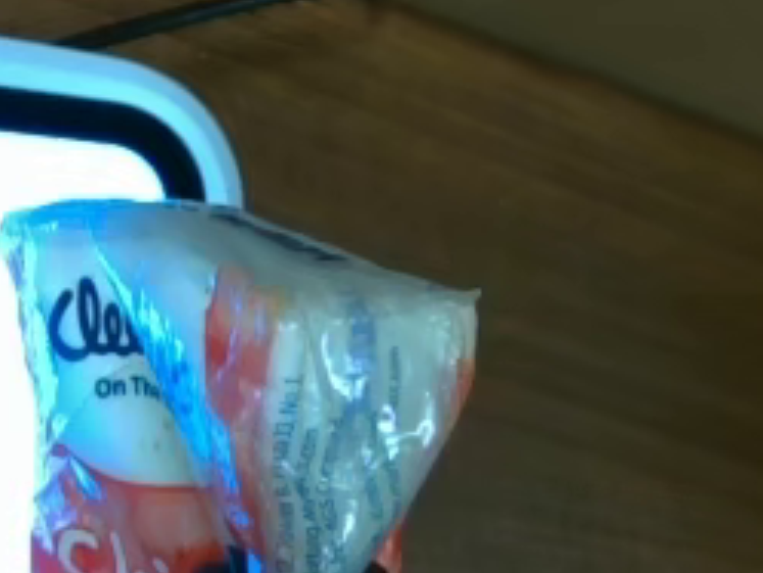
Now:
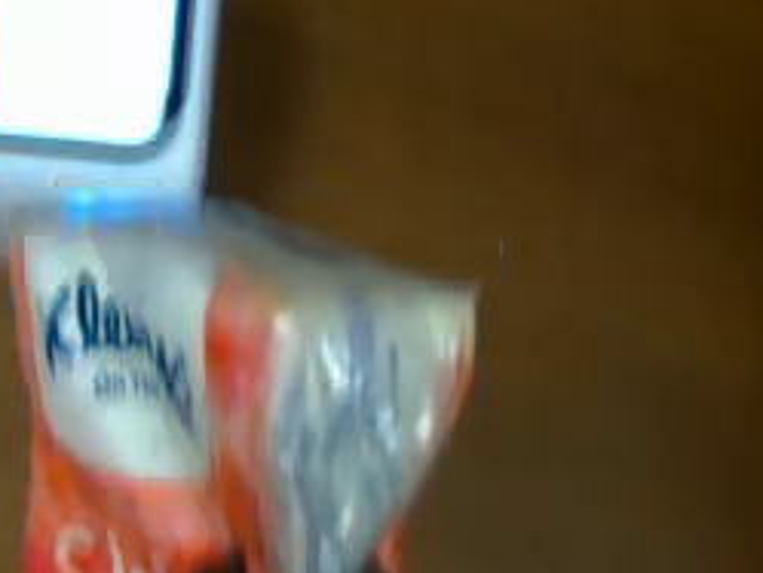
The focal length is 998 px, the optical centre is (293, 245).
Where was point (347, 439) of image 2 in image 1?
moved
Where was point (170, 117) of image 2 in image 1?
hidden
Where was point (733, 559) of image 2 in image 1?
out of view
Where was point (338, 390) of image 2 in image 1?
moved
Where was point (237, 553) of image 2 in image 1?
on the gripper
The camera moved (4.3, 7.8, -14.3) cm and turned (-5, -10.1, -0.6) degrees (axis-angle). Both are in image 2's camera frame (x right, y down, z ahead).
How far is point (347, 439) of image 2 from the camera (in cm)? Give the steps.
In image 1: it moved, so can't triangulate
Depth ≈ 8.7 cm
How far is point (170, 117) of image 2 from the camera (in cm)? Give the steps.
In image 1: hidden, so can't triangulate
Depth ≈ 30.6 cm
